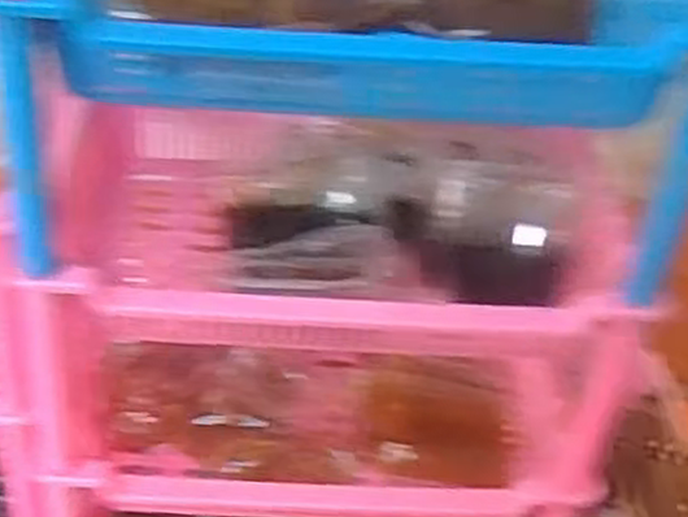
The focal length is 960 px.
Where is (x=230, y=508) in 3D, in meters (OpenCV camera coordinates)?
(-0.065, 0.139, 0.549)

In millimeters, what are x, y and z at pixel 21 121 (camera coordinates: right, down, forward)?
(-133, -56, 382)

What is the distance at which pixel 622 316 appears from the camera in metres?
0.45

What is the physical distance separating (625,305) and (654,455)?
0.999ft

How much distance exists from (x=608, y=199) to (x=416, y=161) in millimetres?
102

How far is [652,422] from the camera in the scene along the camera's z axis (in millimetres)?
730

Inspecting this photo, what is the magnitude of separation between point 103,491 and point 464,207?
9.89 inches

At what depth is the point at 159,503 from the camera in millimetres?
536

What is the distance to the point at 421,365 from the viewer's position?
60.2 cm

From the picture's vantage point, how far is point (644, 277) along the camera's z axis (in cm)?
44.7

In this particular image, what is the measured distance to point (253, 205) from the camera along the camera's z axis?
52.0 centimetres

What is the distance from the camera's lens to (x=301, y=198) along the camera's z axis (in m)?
0.52

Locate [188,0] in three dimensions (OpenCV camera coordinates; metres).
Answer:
(-0.074, -0.123, 0.444)

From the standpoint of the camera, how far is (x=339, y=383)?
23.98 inches

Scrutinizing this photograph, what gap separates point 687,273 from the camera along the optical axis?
1.04 meters
